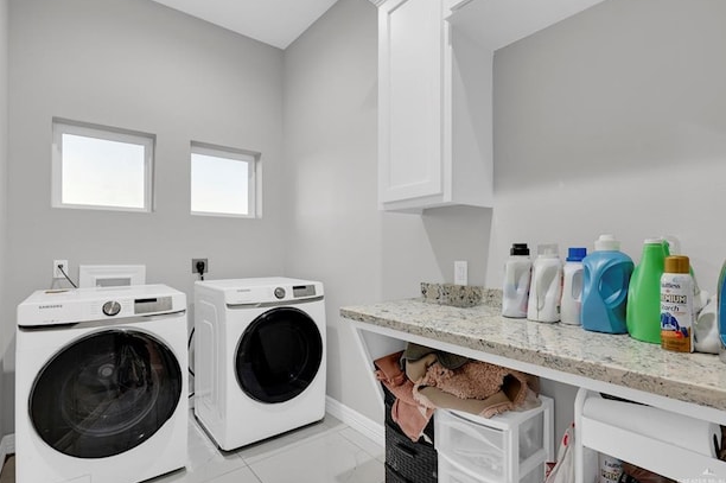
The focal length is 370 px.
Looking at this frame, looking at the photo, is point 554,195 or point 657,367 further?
point 554,195

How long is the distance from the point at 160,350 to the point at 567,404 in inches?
72.2

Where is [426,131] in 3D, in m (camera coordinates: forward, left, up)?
(1.55, -0.26, 0.46)

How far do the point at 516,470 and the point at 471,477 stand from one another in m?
0.19

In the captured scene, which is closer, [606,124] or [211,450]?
[606,124]

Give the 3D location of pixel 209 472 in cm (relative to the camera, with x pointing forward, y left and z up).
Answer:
(192, 80, -120)

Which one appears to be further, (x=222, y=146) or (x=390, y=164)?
(x=222, y=146)

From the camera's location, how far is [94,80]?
242 centimetres

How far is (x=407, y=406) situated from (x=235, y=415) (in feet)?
3.67

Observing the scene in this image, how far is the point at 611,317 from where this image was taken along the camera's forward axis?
1089 millimetres

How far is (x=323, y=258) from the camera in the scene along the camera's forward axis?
273cm

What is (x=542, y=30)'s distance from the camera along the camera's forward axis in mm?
1481

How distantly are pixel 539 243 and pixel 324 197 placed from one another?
1628 mm

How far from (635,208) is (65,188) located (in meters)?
3.13

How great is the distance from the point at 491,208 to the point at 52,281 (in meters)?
2.55

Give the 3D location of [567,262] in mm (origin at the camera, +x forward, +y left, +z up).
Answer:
(1261, -699, -73)

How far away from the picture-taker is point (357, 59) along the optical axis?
244 cm

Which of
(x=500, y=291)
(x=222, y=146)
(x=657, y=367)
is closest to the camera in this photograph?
(x=657, y=367)

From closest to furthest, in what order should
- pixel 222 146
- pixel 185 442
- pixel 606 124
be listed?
1. pixel 606 124
2. pixel 185 442
3. pixel 222 146

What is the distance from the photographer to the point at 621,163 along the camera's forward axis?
127 centimetres

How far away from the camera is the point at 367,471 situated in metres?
1.95

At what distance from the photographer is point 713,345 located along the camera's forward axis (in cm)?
89

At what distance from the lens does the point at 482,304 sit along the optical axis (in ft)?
5.41
